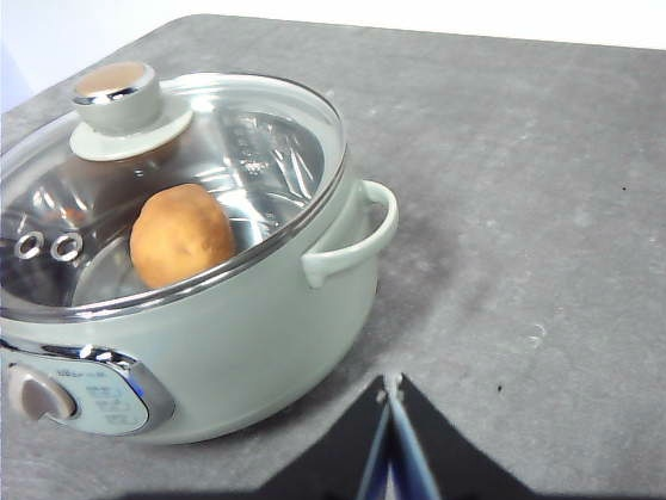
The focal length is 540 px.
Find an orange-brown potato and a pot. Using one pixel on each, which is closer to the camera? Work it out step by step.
Orange-brown potato: at (182, 238), depth ≈ 33.7 cm
Pot: at (186, 360), depth ≈ 27.1 cm
Compare the depths: 27.1 < 33.7
Closer: pot
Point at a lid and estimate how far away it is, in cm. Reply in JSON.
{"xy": [260, 142], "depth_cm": 39.8}
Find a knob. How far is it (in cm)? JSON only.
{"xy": [36, 394], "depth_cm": 27.1}
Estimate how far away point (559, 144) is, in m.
0.533
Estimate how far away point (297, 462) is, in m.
0.088
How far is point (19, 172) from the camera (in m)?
0.359
